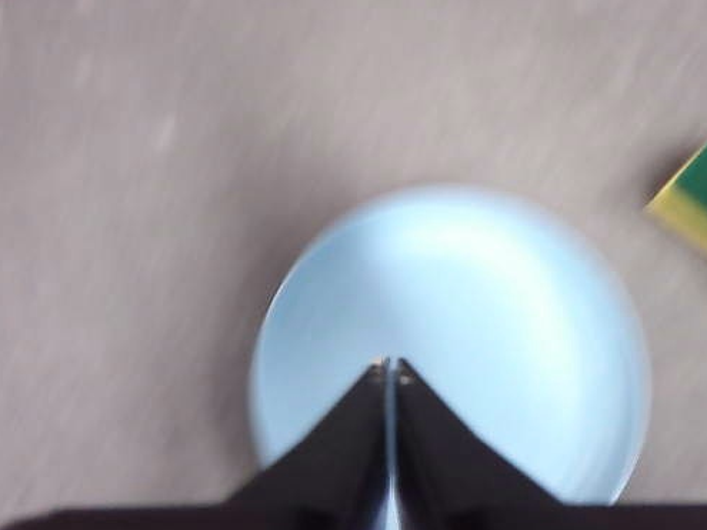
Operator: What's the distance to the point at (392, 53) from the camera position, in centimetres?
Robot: That's 46.4cm.
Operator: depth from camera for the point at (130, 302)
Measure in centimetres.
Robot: That's 38.5cm.
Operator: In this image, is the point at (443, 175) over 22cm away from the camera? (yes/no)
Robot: Yes
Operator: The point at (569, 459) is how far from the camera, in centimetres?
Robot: It's roughly 33.3cm from the lens.
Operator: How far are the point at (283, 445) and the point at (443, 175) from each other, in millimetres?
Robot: It's about 194mm.
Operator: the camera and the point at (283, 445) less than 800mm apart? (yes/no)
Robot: Yes
